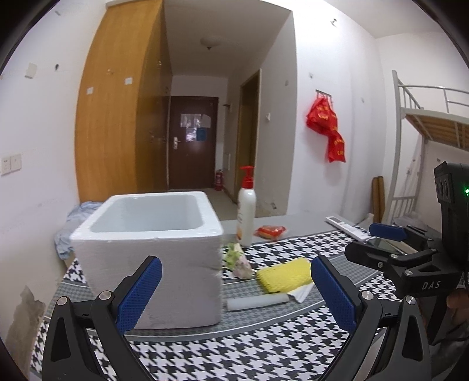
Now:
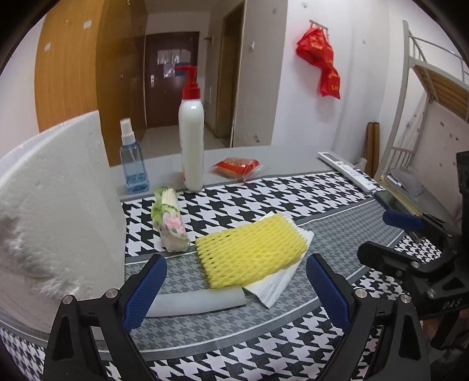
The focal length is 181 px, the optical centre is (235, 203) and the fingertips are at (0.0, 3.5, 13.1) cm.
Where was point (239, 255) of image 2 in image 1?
[282, 277]
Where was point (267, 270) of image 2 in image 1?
[298, 284]
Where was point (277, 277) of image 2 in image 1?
[303, 288]
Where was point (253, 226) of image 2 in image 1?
[287, 264]
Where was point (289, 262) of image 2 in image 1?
[309, 280]
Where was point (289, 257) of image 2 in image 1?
[309, 277]
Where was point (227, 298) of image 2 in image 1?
[277, 298]
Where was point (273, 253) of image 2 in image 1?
[300, 275]
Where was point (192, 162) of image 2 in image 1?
[248, 228]
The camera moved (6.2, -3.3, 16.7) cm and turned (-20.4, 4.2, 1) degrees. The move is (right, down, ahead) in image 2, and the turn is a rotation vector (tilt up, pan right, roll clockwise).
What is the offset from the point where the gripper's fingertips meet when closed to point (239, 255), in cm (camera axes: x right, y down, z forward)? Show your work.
Match in image 1: (282, 277)
Lens distortion: too large to triangulate
Depth by eye ≈ 17.6 cm
Right of the camera ≈ 0.4 cm
Down from the camera ≈ 5.3 cm
From the fingertips = (right, down, depth) - fingertips = (0.4, 5.3, 17.6) - (0.0, 3.5, 13.1) = (0.4, 1.8, 4.5) cm
Between the fingers? no
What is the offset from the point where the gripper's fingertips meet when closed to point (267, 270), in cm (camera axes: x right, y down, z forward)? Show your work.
Match in image 1: (298, 284)
Lens distortion: too large to triangulate
Depth by eye ≈ 16.8 cm
Right of the camera ≈ 3.2 cm
Down from the camera ≈ 6.7 cm
From the fingertips = (right, down, depth) - fingertips = (3.2, 6.7, 16.8) - (0.0, 3.5, 13.1) = (3.2, 3.2, 3.7) cm
Between the fingers? no
